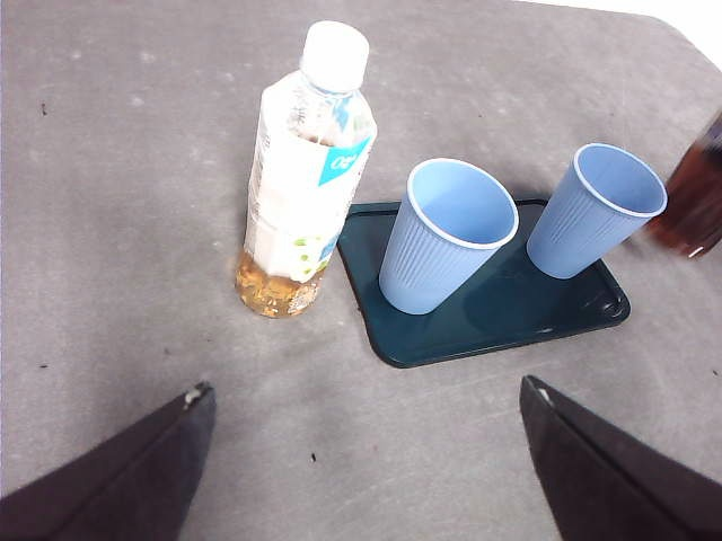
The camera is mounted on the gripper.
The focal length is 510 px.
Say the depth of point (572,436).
94 mm
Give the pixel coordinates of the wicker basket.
not in frame
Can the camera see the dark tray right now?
yes
